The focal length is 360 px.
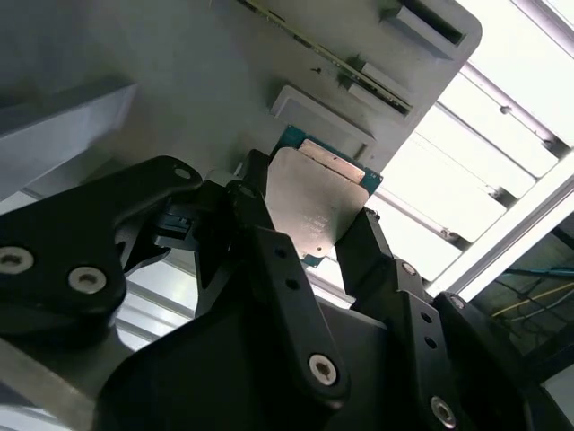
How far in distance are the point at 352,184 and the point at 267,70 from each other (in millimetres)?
82

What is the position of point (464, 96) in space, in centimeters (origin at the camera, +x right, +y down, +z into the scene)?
(9.9, -6.5, 19.6)

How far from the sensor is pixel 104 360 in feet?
0.201

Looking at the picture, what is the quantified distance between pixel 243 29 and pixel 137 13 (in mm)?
52

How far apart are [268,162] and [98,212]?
75 mm

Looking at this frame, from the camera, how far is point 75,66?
0.183 metres

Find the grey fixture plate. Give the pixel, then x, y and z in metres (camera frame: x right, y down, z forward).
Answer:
[225,82], at (-0.032, -0.069, 0.186)

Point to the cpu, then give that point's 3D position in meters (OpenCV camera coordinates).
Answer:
(318, 201), at (0.014, -0.005, 0.147)

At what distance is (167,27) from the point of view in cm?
17.5

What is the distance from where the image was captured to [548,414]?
0.273ft

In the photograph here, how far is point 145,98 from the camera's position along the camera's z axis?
0.624 ft

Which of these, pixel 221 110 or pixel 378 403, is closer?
pixel 378 403

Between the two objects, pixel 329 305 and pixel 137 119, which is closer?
pixel 329 305

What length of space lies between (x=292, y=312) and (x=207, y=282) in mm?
41

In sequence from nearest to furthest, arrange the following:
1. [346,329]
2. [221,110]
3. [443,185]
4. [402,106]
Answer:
1. [346,329]
2. [402,106]
3. [221,110]
4. [443,185]

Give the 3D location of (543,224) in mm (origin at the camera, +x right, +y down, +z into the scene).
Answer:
(169, 7, 230)

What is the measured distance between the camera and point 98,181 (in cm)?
8.8

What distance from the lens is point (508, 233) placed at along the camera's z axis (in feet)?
0.772

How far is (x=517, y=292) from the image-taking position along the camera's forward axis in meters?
1.267
